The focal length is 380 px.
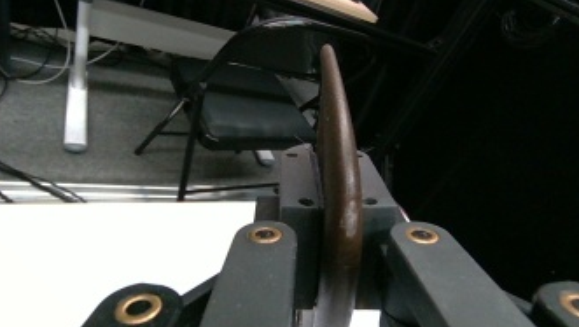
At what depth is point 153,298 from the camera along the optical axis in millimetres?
61

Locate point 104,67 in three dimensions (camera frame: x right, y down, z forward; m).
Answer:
(-0.845, -0.438, 1.758)

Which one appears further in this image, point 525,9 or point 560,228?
point 525,9

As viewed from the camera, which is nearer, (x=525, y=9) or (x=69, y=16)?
(x=525, y=9)

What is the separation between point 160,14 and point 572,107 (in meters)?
1.43

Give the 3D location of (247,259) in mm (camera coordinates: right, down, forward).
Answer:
(-8, 18, 69)

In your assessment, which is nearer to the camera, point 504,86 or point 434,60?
point 504,86

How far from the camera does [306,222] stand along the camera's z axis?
0.09 m

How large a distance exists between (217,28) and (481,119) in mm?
1096

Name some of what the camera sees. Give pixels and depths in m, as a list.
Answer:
- long dark-brown utensil [338,170]: 0.084 m
- black folding chair [249,100]: 1.162 m

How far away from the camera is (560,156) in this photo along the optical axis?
1.06 metres

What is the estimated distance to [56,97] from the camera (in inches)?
58.24

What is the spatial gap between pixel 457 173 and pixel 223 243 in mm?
1112

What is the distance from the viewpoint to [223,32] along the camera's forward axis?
1.63 m

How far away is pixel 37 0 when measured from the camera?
4.840 feet

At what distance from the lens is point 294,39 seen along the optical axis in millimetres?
868

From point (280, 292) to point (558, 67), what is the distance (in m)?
1.30

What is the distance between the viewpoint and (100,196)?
47.69 inches
